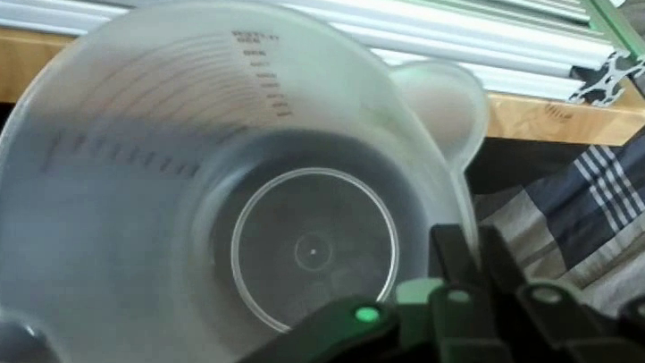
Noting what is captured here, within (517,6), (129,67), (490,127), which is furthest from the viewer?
(490,127)

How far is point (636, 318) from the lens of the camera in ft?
0.385

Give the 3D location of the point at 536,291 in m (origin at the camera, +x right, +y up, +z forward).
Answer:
(0.043, -0.022, 0.128)

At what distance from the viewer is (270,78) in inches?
7.33

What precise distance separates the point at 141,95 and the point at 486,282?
0.346 feet

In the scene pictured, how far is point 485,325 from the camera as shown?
0.384 feet

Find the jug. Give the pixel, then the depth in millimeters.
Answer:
[131, 223], 210 millimeters

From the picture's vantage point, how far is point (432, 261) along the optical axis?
0.156 metres

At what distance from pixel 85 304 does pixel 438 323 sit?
0.409 ft

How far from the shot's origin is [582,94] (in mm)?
347

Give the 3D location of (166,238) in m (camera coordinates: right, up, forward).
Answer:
(-0.051, -0.019, 0.218)

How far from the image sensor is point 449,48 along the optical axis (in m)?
0.285

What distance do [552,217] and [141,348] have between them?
60.1 cm

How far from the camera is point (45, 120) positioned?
0.171 meters

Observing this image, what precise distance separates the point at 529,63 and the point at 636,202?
0.414m

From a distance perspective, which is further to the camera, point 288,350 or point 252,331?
point 252,331

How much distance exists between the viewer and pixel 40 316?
19.1 centimetres

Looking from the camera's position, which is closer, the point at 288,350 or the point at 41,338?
the point at 288,350
